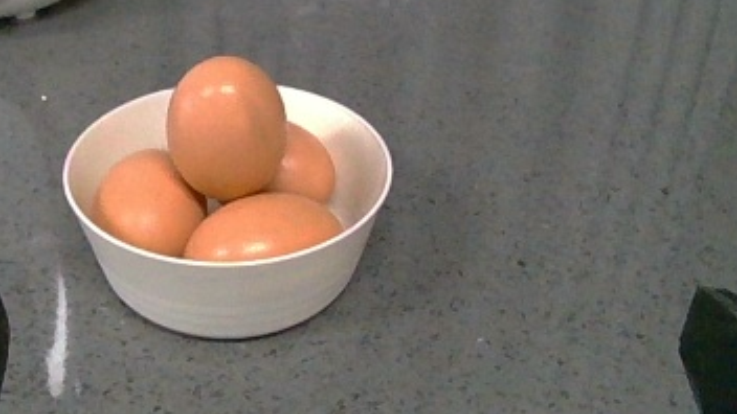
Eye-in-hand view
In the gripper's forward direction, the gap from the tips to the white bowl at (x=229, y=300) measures 5 inches.
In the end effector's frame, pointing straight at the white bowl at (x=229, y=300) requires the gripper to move down.
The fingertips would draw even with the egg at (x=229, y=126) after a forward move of 7 inches.
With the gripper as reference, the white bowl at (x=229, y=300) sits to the left.
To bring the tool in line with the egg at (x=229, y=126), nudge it left.
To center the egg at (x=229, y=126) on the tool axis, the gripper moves 1 inch to the left and 3 inches down.
